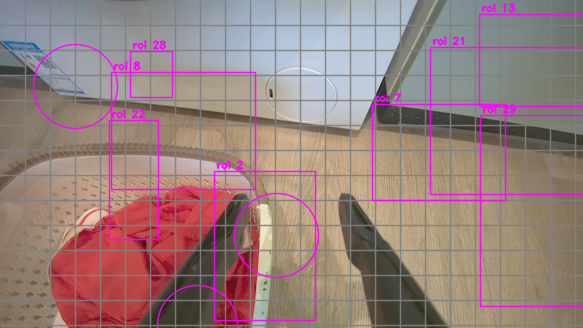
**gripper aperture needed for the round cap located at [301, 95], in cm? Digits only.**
10.8

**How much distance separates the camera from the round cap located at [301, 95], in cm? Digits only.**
34.8

